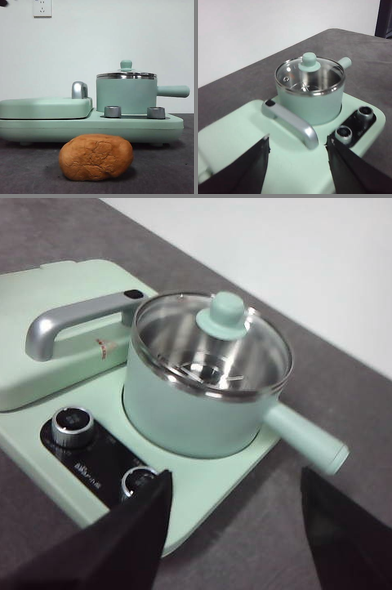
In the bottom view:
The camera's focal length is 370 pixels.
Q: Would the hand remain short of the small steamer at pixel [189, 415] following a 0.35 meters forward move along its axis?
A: no
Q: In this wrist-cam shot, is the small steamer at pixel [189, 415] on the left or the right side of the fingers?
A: left
